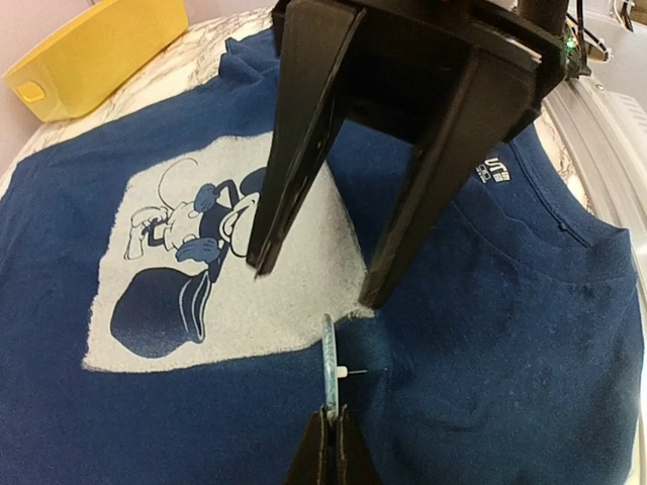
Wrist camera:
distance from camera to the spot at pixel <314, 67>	0.082 meters
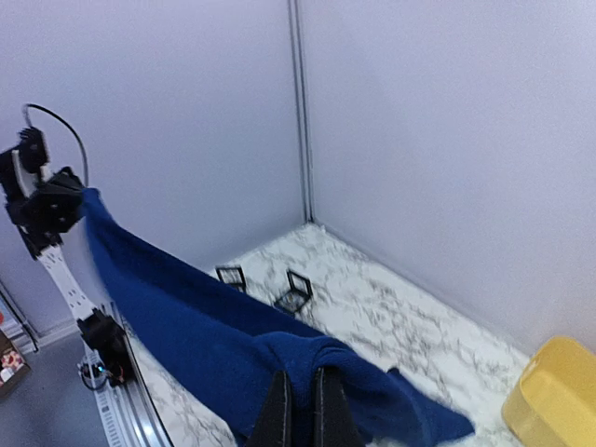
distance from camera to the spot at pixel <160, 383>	0.615 meters
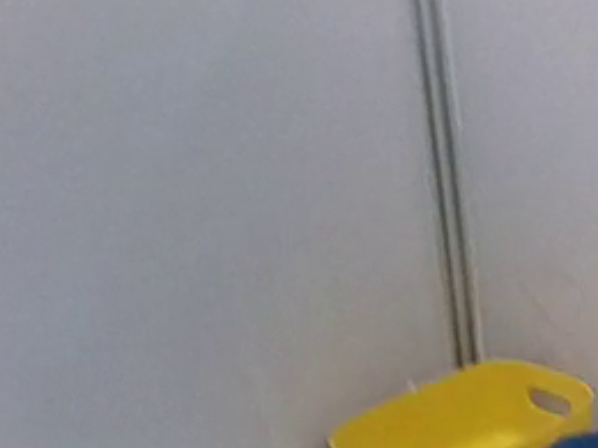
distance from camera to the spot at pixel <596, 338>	0.959 meters
